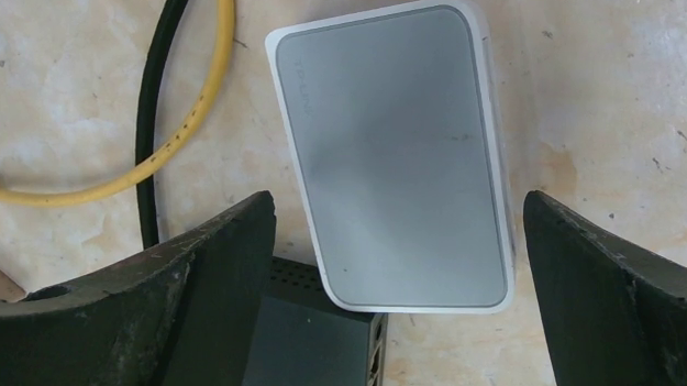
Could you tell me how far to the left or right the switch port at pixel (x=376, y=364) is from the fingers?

1.1 cm to the left, approximately.

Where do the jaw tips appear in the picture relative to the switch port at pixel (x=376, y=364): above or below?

The jaw tips appear above the switch port at pixel (x=376, y=364) in the picture.

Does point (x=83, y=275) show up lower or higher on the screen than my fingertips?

In the shot, point (x=83, y=275) appears lower than the fingertips.

